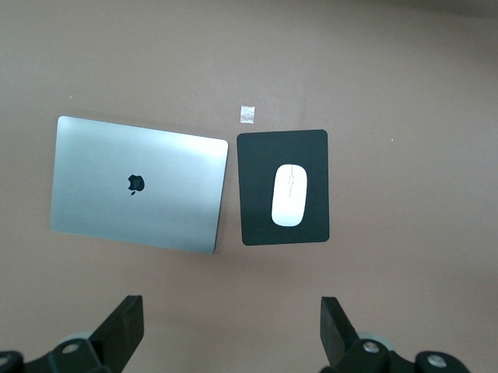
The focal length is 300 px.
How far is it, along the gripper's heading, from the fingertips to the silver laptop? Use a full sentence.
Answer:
To be level with the silver laptop, the gripper must still advance 381 mm.
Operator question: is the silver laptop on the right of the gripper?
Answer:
No.
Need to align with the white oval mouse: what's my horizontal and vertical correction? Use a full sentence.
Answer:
The lateral and vertical move bringing the gripper in line with the white oval mouse is 82 mm right and 49 mm up.
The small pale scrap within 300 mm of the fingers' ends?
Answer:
No.
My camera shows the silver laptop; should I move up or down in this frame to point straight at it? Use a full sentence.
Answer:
To line up on the silver laptop, the camera view shows the gripper should go up.
